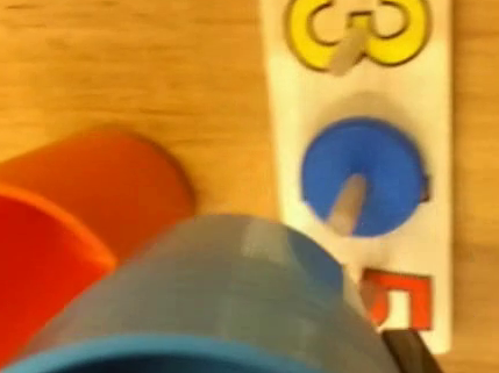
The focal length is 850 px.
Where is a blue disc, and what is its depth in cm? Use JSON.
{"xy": [364, 157], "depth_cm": 25.4}
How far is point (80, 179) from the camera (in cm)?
24.1
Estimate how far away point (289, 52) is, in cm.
25.5
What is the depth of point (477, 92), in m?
0.256
